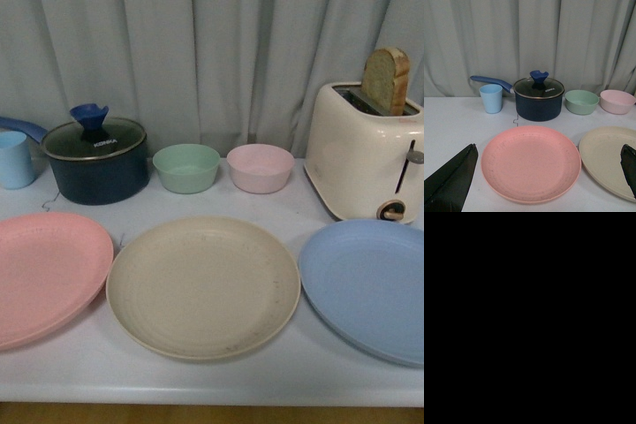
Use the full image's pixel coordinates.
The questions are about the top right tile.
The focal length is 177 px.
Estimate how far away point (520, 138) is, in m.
0.492
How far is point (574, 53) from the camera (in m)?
0.596
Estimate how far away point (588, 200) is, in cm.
34.3
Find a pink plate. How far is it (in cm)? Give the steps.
Location: (530, 163)
Opposite edges: (482, 171), (580, 157)
Size in the image = √((580 − 482)² + (171 − 157)²) = 99 px
Actual size ≈ 21.8 cm
Depth = focal length × actual size ÷ size in the image = 177 × 21.8 ÷ 99 = 39.0 cm
